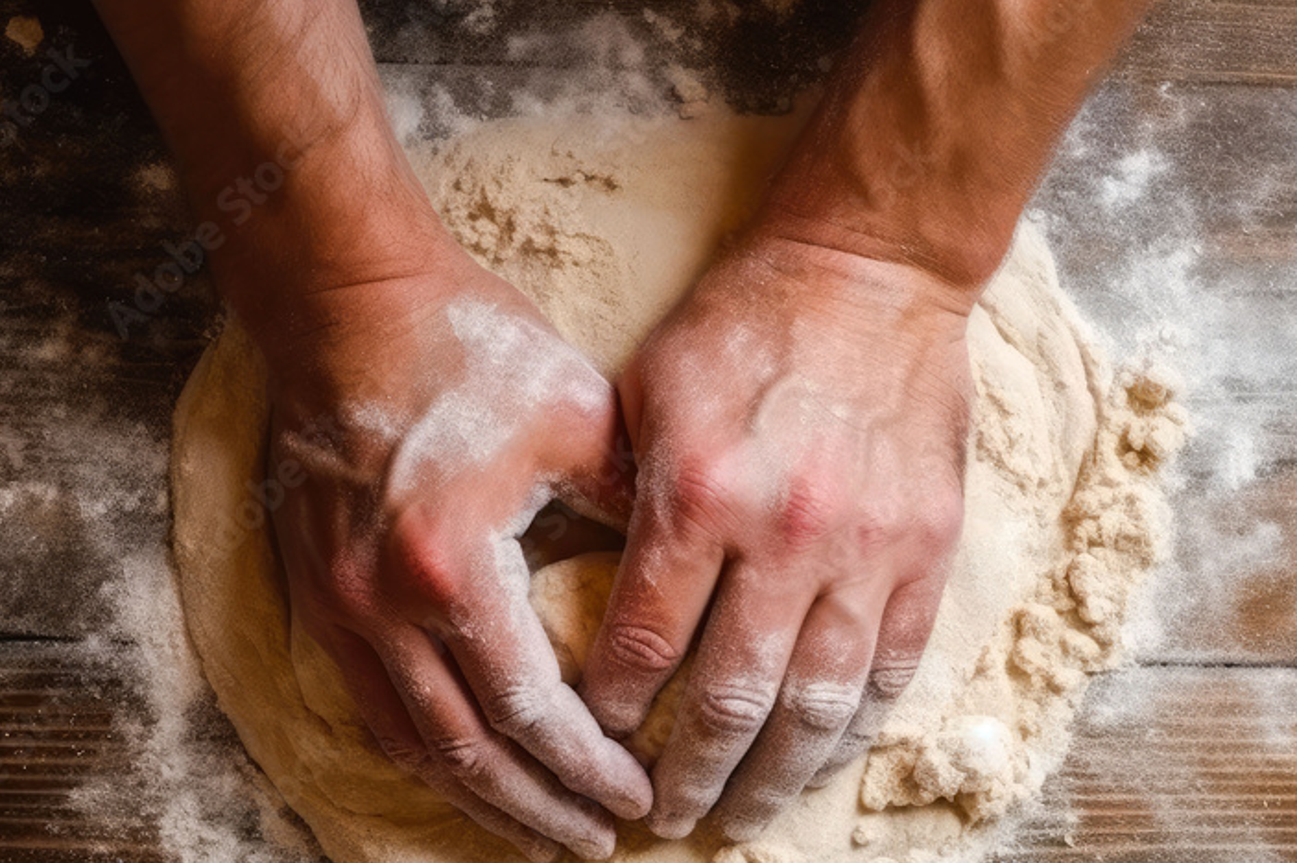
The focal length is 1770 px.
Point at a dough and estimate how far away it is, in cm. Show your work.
Pixel: (844, 832)
Endpoints: (216, 692), (1161, 515)
Apparent size = √((1161 - 216)² + (692 - 515)²) = 961 px
Actual size ≈ 28.0 cm
Distance = focal length × actual size / apparent size = 1770 × 28.0 / 961 = 51.6 cm
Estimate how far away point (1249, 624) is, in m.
0.537
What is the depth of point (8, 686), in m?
0.533
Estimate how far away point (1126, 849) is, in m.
0.528
